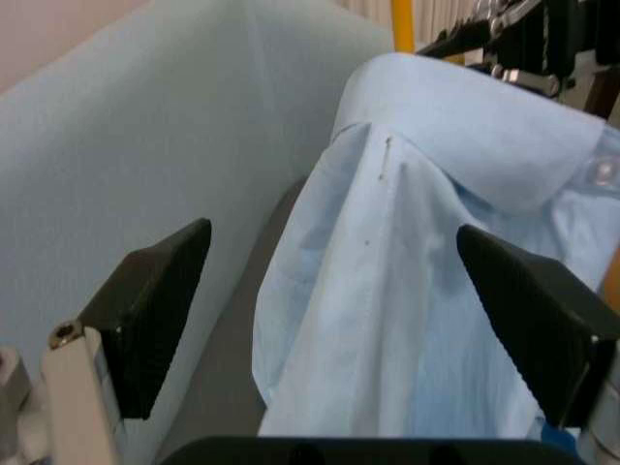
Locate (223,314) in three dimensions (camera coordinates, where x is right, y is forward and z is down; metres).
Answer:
(-0.169, 0.632, 0.121)

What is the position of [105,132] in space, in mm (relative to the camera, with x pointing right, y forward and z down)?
(-241, 372, -91)

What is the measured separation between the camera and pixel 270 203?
0.78 metres

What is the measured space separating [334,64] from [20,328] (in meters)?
0.55

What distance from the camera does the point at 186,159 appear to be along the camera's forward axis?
0.50 m

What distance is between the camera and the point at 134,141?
41.0 centimetres

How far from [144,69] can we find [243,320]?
35.8 centimetres

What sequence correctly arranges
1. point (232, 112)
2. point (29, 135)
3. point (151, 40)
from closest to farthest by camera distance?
point (29, 135) < point (151, 40) < point (232, 112)

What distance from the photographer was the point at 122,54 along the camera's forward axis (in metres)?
0.41

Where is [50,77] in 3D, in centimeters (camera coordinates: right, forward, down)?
(-29.0, 35.2, -13.2)

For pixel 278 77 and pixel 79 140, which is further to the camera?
pixel 278 77

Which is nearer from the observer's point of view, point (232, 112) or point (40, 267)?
point (40, 267)

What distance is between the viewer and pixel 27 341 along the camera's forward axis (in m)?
0.31

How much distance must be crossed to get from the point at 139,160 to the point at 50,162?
10.9 centimetres

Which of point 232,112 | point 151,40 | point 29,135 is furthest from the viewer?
point 232,112

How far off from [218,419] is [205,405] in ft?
0.12

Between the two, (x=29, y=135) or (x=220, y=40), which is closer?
(x=29, y=135)

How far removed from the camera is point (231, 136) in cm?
60.9

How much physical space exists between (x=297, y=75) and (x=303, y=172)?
19.6cm

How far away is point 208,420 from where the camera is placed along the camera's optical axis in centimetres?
50.9

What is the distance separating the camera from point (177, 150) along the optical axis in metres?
0.48

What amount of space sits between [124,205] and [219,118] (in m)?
0.22

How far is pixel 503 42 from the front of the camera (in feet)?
0.83
